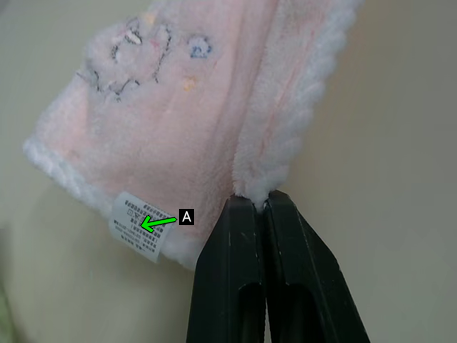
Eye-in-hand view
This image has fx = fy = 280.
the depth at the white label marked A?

~0.104 meters

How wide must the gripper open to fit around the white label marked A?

~0.017 meters

